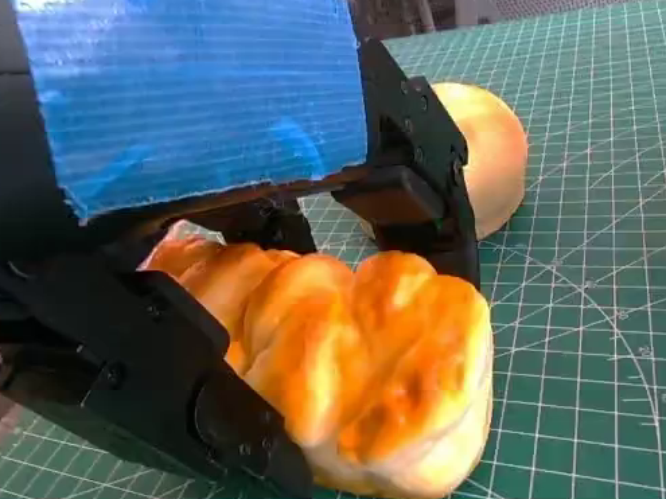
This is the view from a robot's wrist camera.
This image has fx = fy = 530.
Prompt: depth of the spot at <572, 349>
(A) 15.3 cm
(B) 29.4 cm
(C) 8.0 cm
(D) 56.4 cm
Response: (A)

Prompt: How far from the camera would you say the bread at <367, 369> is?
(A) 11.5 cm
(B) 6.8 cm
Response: (A)

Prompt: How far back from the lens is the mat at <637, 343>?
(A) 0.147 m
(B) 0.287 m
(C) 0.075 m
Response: (A)

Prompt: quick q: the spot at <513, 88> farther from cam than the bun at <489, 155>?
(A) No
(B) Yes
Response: (B)

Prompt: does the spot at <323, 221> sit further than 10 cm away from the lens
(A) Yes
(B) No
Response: (A)

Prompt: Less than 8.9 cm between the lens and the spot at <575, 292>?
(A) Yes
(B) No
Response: (B)

